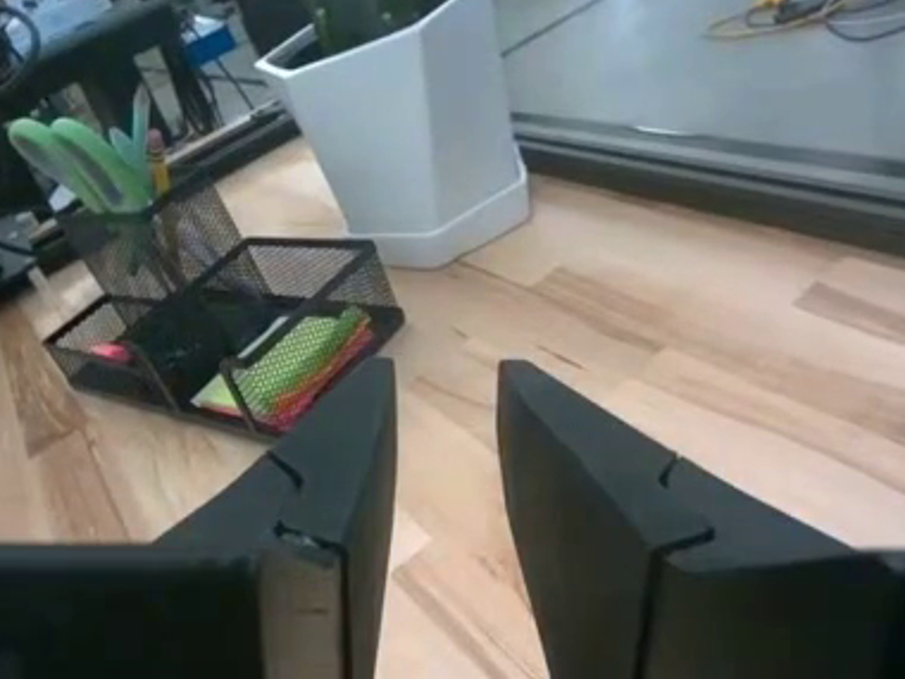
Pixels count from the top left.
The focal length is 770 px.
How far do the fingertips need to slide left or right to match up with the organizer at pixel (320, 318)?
3.8 cm to the left

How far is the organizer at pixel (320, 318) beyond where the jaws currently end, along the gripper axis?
26.8 cm

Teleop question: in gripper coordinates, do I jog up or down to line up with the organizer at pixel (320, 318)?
down

